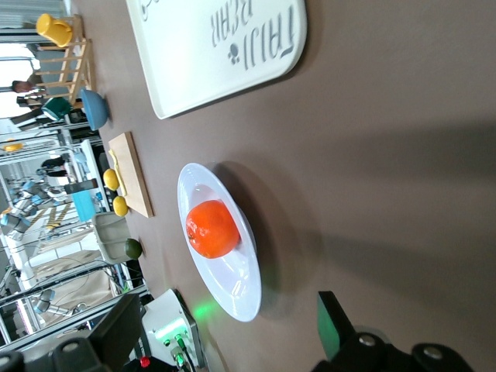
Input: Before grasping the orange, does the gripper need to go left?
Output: yes
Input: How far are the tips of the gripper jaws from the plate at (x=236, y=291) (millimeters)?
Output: 257
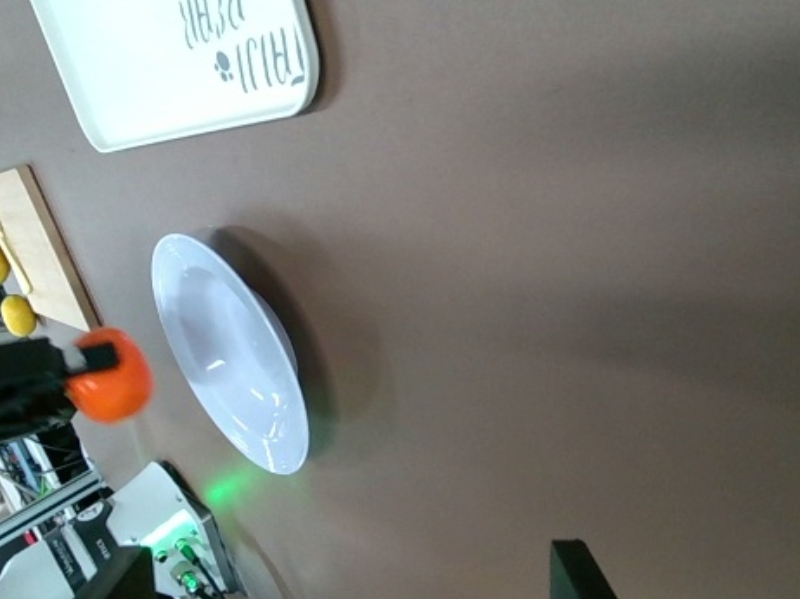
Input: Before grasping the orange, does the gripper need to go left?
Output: yes
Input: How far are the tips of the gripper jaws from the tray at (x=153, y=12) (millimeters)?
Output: 436
